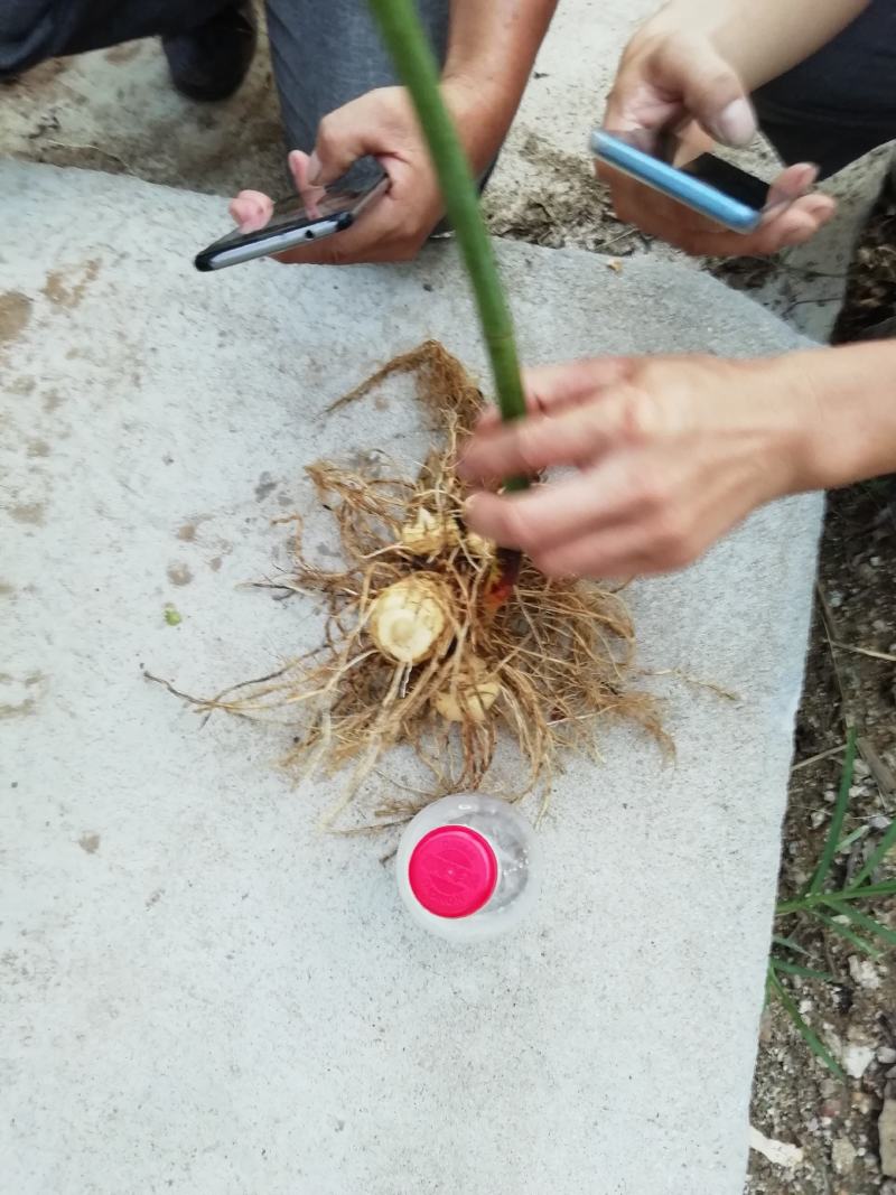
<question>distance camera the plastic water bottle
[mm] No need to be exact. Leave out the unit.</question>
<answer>513</answer>
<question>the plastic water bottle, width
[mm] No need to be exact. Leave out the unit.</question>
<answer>57</answer>
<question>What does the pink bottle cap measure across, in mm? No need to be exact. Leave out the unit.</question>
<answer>34</answer>
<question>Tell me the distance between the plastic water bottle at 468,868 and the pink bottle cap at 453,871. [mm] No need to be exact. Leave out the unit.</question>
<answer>6</answer>
